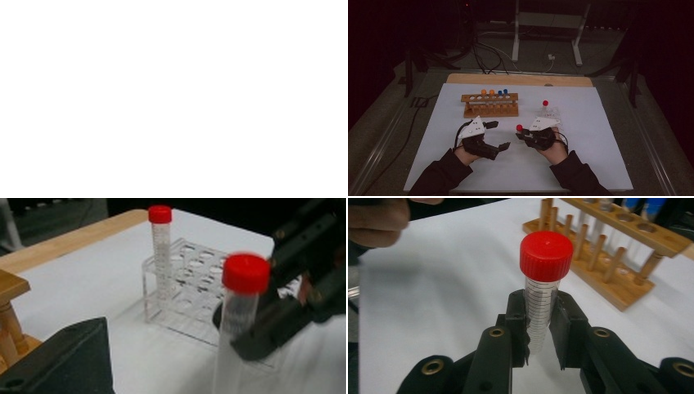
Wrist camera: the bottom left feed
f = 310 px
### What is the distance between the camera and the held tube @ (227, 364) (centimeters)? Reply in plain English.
The range from the camera to the held tube @ (227, 364) is 16.3 centimeters.

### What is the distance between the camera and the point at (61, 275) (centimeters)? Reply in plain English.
The range from the camera to the point at (61, 275) is 44.1 centimeters.

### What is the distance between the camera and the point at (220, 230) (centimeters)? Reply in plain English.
The range from the camera to the point at (220, 230) is 58.4 centimeters.

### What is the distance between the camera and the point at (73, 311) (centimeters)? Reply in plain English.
The range from the camera to the point at (73, 311) is 37.5 centimeters.

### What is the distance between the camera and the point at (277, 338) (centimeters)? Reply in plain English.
The range from the camera to the point at (277, 338) is 14.8 centimeters.

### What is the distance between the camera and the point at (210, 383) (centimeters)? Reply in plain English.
The range from the camera to the point at (210, 383) is 28.1 centimeters.

